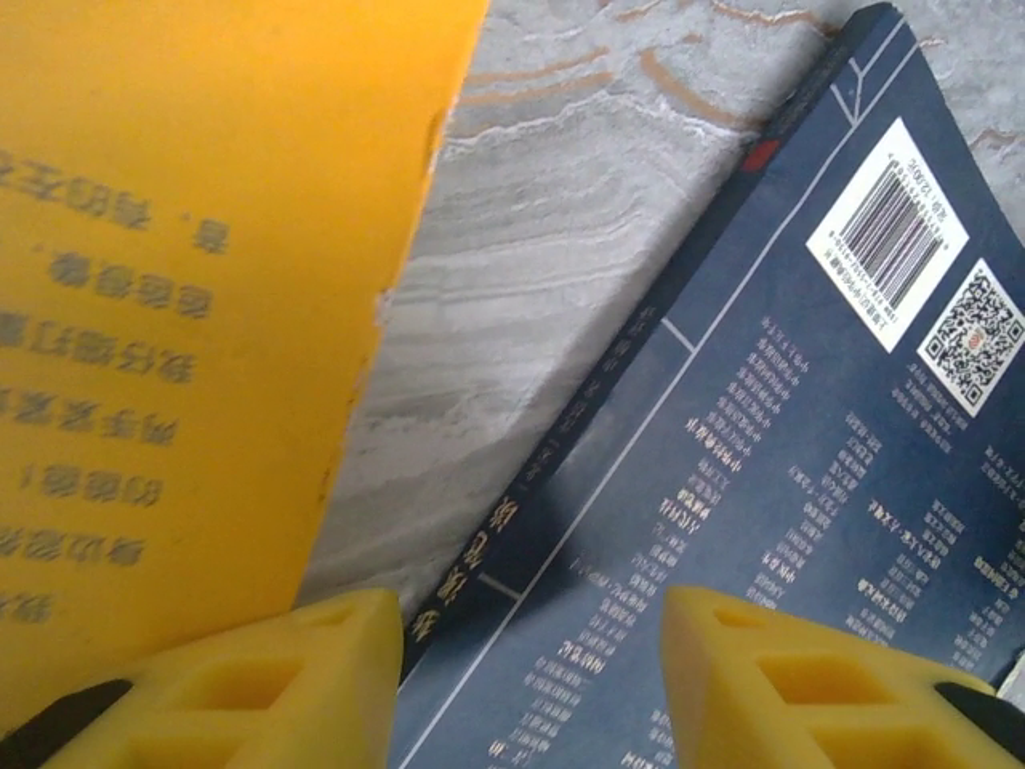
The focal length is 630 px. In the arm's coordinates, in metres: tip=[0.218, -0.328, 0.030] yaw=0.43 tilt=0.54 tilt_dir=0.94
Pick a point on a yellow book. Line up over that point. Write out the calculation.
Yellow book: at (192, 289)
Spot straight below the gripper: (506, 601)
Error right in the image ~ -0.039 m
Error up in the image ~ 0.050 m
Image right, in the arm's axes = (cos(yaw), sin(yaw)) = (cos(0.43), sin(0.43)) = (0.909, 0.417)
Image up, in the arm's axes = (-sin(yaw), cos(yaw)) = (-0.417, 0.909)
Move = error right * image right + error up * image up = -0.039 * (0.909, 0.417) + 0.050 * (-0.417, 0.909) = (-0.056, 0.029) m
New position = tip + move = (0.218, -0.328) + (-0.056, 0.029) = (0.162, -0.299) m
Distance to move = sqrt((-0.056)**2 + 0.029**2) = 0.063 m
Lined up to begin with (within 0.02 m)? 0.063 >= 0.02, so no
